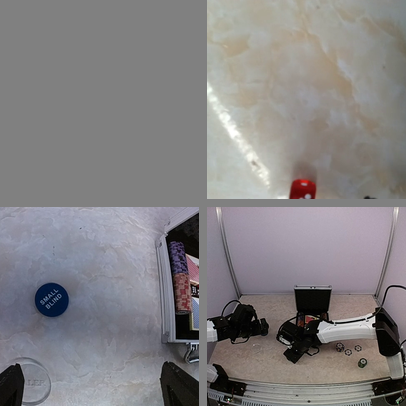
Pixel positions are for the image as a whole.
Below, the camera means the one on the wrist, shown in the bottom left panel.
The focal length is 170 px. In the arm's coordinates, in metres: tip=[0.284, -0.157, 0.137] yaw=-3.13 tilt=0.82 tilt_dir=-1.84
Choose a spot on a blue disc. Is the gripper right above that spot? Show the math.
Blue disc: pixel (51, 299)
Spot straight below the gripper: (63, 359)
Error right in the picture ≈ -0.017 m
Error up in the picture ≈ 0.083 m
Picture right, in the arm's axes = (cos(yaw), sin(yaw)) = (cos(-3.13), sin(-3.13)) = (-1.000, -0.012)
Picture up, in the arm's axes = (-sin(yaw), cos(yaw)) = (0.012, -1.000)
Move = error right × picture right + error up × picture up = -0.017 × (-1.000, -0.012) + 0.083 × (0.012, -1.000) = (0.018, -0.083) m
New position = tip + move = (0.284, -0.157) + (0.018, -0.083) = (0.302, -0.240) m
Distance to move = √(0.018² + (-0.083)²) = 0.085 m
Lined up (within 0.02 m)? 0.085 ≥ 0.02, so no
